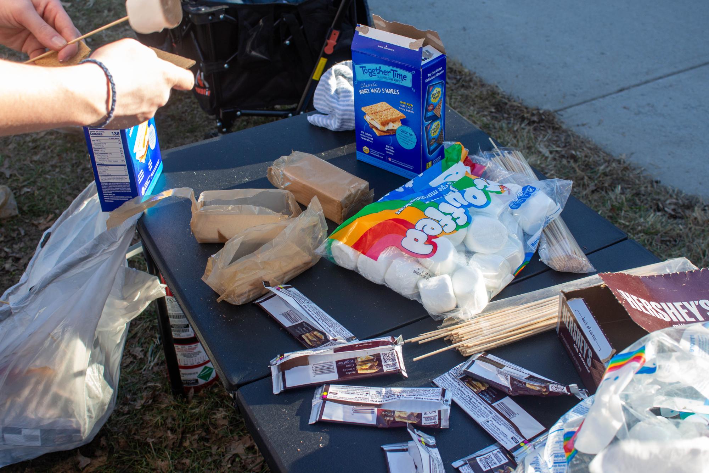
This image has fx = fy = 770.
the marshmallow bag at <450, 234> span across (m):
0.190
estimated depth of the hershey's milk chocolate bar wrapper at <381, 405> (m):
0.808
the hershey's milk chocolate bar wrapper at <381, 405> len (m):
0.143
further back: the marshmallow bag at <450, 234> or the red fire extinguisher at <189, 348>:
red fire extinguisher
object length the blue graham cracker box at <398, 95> (m):
0.216
